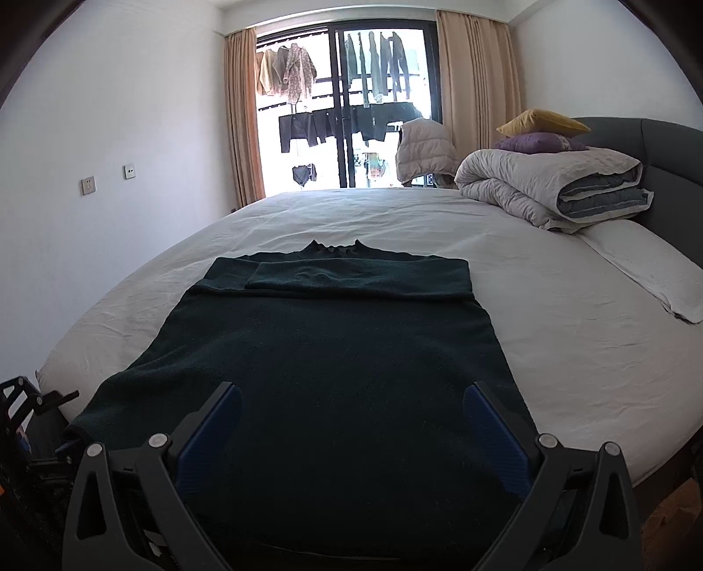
Query: What depth would a depth sensor at the camera report for the spot at pixel (233, 510)?
Result: about 142 millimetres
Query: Who's farther from the camera here, the spot at pixel (316, 128) or the spot at pixel (474, 142)?
Result: the spot at pixel (316, 128)
Query: Which object lies further away from the lens, the spot at pixel (211, 367) or the spot at pixel (250, 306)?
Result: the spot at pixel (250, 306)
Query: Would you say the spot at pixel (481, 160) is behind the spot at pixel (166, 385), depth-wise, from the camera's view?
Result: yep
Query: What's the distance between the spot at pixel (474, 142) and the spot at pixel (481, 160)?
Result: about 1275 millimetres
